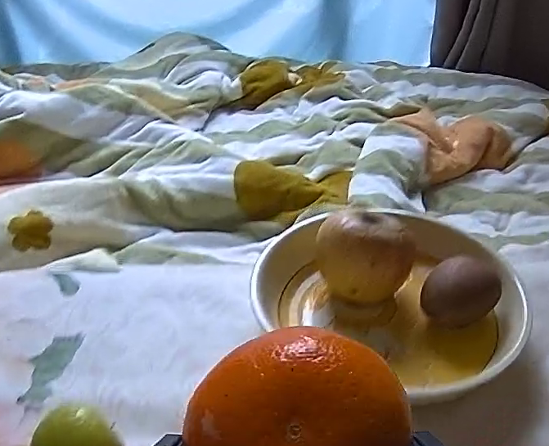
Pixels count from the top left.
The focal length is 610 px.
- Using depth, how far is the point at <158, 220> from the point at <79, 259>?
- 0.13 metres
- is the point at <158, 220> further away than 1.3 metres from cam
Answer yes or no.
- no
- Give the depth of the point at <236, 16> relative to the camera.
- 1.55 metres
